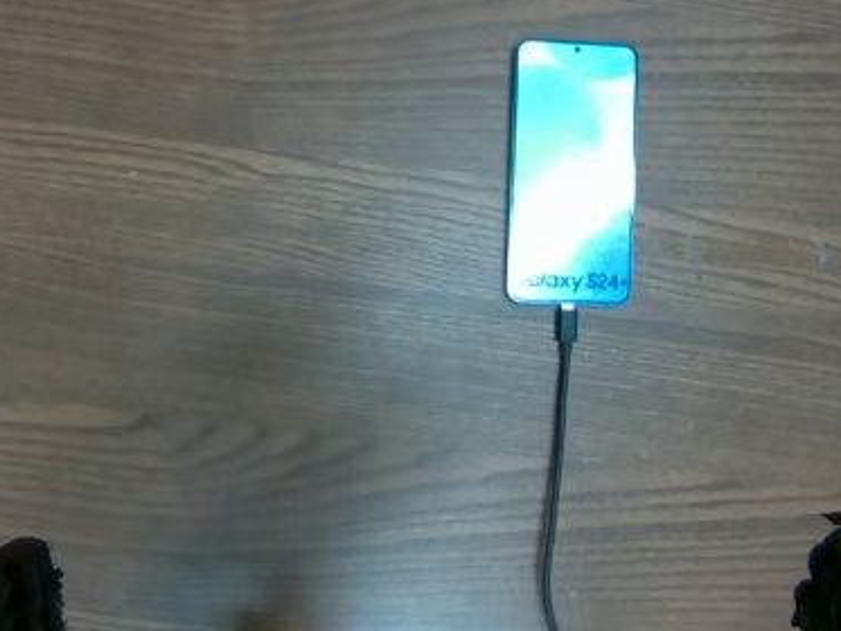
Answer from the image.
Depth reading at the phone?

roughly 43.8 centimeters

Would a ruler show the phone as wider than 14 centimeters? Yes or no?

no

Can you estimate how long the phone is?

roughly 15.7 centimeters

